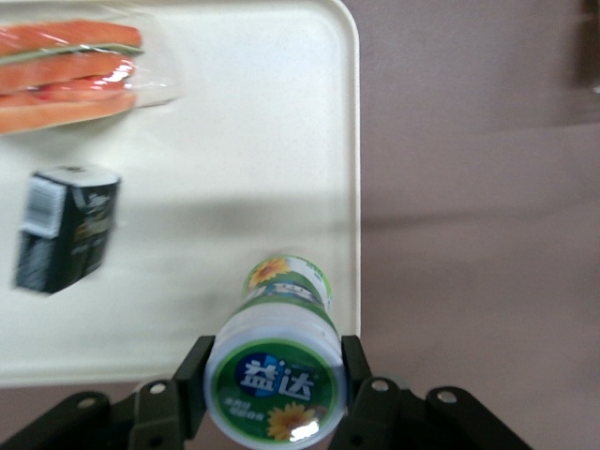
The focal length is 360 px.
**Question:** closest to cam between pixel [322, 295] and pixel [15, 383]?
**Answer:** Pixel [322, 295].

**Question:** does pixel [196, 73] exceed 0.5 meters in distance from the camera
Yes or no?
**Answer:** No.

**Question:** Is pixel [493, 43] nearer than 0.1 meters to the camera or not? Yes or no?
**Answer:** No.

